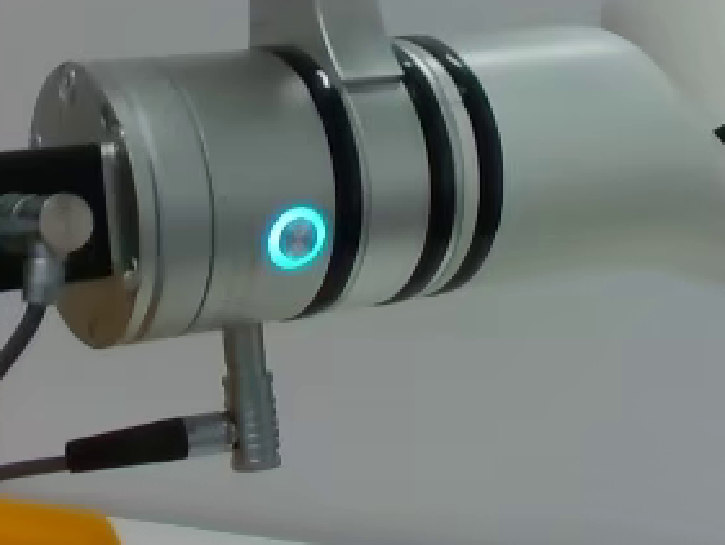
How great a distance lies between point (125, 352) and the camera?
30.70 inches

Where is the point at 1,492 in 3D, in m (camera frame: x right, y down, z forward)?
(-0.186, 0.113, 0.803)

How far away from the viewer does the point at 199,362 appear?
2.534 ft

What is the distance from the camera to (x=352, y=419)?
0.76 meters

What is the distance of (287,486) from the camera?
0.77m

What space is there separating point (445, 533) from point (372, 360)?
89 mm

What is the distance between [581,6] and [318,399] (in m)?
0.22

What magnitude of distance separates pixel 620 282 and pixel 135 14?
261mm

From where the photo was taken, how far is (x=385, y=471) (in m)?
0.76

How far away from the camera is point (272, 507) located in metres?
0.78

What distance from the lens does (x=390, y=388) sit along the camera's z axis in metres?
0.75

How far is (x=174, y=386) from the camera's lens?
77.7 cm

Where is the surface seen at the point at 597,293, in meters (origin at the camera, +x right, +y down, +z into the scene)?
(0.106, 0.009, 0.725)

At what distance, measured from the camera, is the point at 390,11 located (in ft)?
2.38

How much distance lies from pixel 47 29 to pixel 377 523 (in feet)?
0.95

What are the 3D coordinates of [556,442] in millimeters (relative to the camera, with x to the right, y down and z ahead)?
(89, 79, 740)
